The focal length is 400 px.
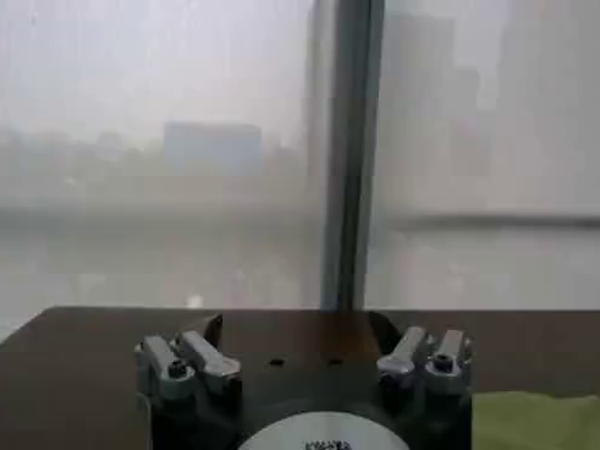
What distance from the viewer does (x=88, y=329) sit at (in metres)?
0.430

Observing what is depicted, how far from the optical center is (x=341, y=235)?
541mm

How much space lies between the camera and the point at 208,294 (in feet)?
1.770

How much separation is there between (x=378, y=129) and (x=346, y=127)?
1.59 inches

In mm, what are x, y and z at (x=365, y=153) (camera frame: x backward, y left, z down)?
(-520, -83, -91)

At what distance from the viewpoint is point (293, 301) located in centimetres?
55.4

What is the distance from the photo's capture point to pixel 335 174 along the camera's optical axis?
0.523 meters

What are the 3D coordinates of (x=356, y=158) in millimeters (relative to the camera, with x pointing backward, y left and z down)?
(-520, -71, -85)

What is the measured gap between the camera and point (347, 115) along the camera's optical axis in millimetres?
509

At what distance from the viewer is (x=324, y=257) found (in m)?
0.546

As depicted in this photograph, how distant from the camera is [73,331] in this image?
0.427m

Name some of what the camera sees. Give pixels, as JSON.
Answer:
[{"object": "shirt", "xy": [550, 422]}]
